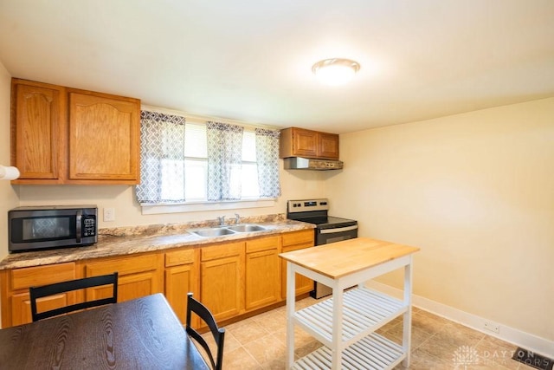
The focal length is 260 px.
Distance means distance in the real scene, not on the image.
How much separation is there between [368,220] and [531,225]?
1659mm

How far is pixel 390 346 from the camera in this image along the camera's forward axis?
2160 millimetres

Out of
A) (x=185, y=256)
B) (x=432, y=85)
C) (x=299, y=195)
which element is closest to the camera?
(x=432, y=85)

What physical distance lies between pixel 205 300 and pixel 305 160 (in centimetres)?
206

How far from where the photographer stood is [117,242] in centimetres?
229

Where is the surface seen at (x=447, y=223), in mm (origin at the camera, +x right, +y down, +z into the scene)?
(1893, 424, 2844)

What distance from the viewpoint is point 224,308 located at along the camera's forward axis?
8.52 ft

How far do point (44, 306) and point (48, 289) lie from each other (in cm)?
62

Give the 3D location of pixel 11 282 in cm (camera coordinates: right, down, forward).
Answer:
(-174, 64, 167)

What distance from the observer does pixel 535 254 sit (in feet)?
7.51

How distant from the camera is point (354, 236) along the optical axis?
3.67 metres

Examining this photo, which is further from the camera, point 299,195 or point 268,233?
point 299,195

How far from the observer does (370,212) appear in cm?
360

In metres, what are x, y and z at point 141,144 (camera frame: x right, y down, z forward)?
(-1.38, -0.41, 2.60)

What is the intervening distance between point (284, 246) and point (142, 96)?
2.15 m

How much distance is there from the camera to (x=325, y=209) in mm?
4168

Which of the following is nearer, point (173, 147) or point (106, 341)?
point (106, 341)

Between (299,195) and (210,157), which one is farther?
(299,195)

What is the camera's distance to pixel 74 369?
3.02 feet

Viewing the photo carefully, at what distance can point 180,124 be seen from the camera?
284 cm

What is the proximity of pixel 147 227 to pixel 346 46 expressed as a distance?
2.47 meters

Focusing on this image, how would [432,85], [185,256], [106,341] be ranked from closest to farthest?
[106,341], [432,85], [185,256]

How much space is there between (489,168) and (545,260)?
91 cm
